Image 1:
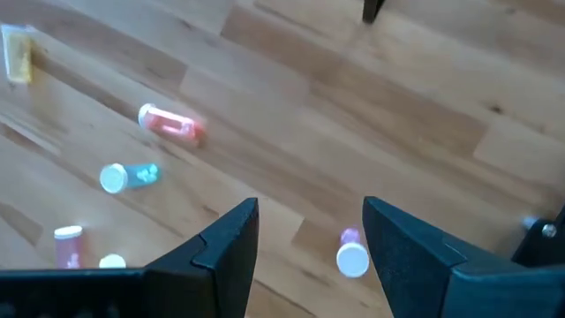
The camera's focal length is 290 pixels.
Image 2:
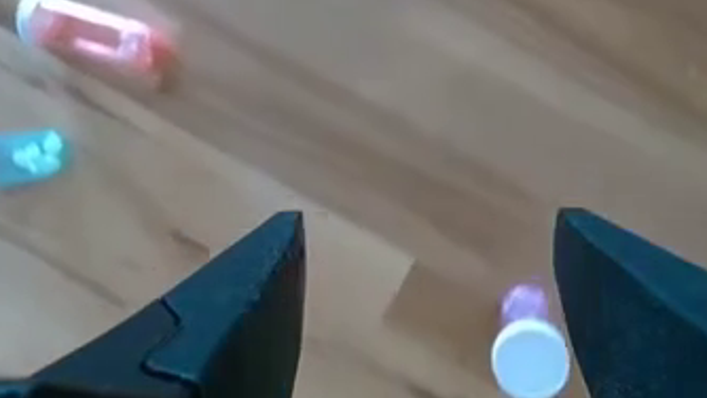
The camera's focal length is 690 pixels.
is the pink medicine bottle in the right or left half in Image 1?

left

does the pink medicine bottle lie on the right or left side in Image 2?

left

